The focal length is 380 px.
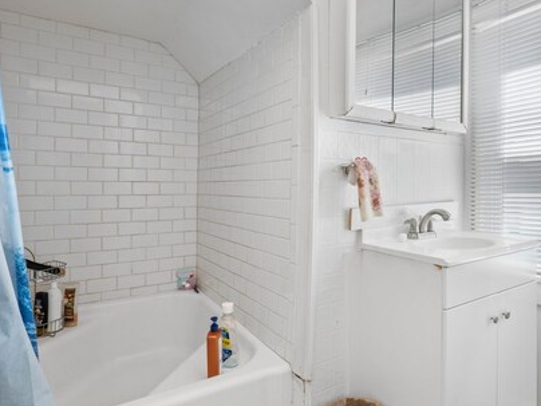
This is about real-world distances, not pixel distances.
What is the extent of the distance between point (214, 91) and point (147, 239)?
103 centimetres

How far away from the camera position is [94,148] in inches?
95.8

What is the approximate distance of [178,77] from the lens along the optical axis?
2636 millimetres

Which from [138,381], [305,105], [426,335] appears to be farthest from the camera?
[138,381]

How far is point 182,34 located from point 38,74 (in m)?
0.81

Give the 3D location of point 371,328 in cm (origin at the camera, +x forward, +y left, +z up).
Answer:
(158, -44, -54)

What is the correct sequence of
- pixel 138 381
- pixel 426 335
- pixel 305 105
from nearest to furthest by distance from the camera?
pixel 426 335, pixel 305 105, pixel 138 381

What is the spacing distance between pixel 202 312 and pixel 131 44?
1.71m

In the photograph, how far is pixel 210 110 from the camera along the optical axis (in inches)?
97.4

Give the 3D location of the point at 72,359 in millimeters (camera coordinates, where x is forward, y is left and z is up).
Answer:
(2146, 1010, -821)

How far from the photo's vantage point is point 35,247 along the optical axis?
2321 millimetres

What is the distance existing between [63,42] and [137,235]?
1.18 metres

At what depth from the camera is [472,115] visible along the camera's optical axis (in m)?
1.99

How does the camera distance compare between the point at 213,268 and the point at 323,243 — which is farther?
the point at 213,268

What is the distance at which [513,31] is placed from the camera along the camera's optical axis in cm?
177

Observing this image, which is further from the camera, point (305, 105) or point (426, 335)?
point (305, 105)

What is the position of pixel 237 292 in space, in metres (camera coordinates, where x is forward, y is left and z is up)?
(2.08, 0.16, -0.48)

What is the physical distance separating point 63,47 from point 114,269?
1317 mm

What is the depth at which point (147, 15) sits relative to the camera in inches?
86.3

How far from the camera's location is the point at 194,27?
7.12ft

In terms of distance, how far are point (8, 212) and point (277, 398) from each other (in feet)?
3.91

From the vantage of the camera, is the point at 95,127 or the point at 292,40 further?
the point at 95,127

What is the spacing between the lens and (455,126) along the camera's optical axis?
1.81 m
